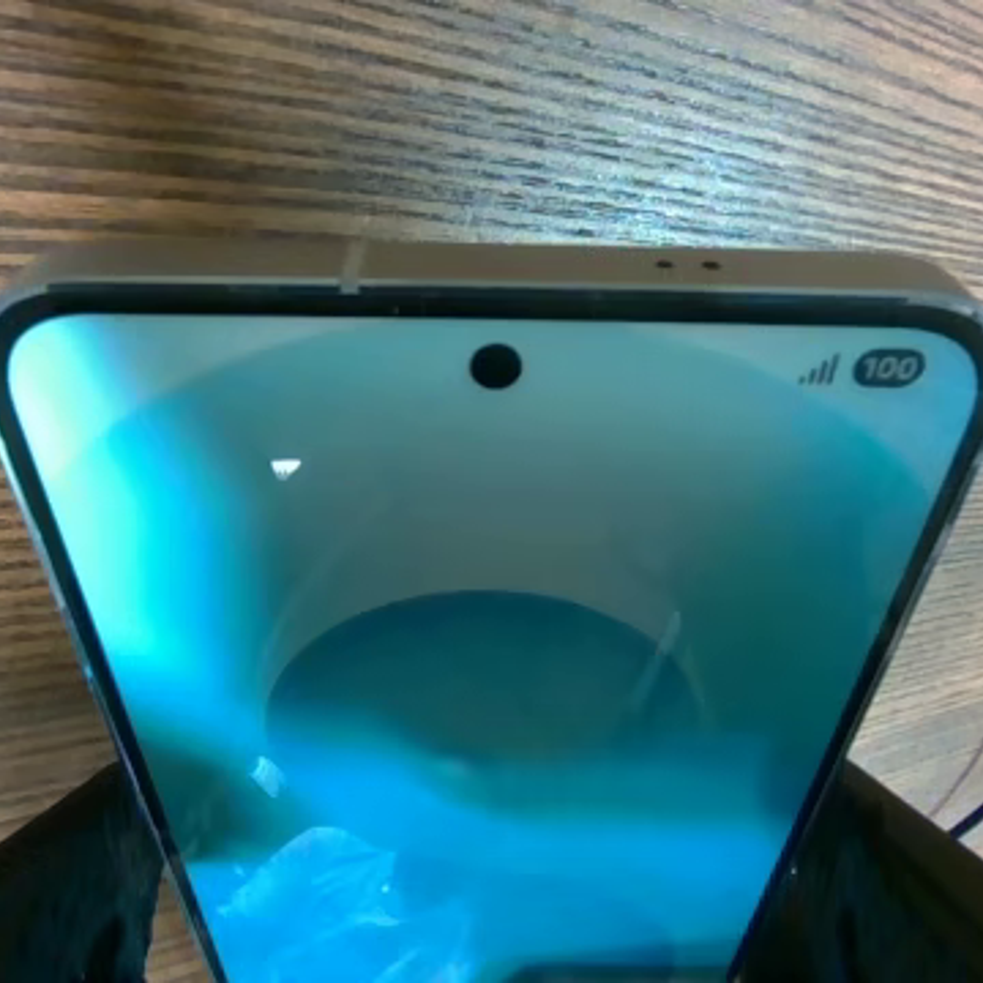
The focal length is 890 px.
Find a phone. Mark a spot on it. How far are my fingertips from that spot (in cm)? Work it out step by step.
Where the fingertips would meet: pixel (478, 808), depth ≈ 9.5 cm
Phone: pixel (490, 506), depth ≈ 6.2 cm
Ahead = object depth − fingertip depth = 6.2 − 9.5 = -3.3 cm
Right of the fingertips ≈ 0.1 cm
Down from the fingertips ≈ -3.3 cm
Total distance = √(ahead² + right² + down²) = √((-3.3)² + 0.1² + (-3.3)²) = 4.7 cm
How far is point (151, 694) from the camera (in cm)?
7.1
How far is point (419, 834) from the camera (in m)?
0.08
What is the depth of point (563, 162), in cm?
9.7
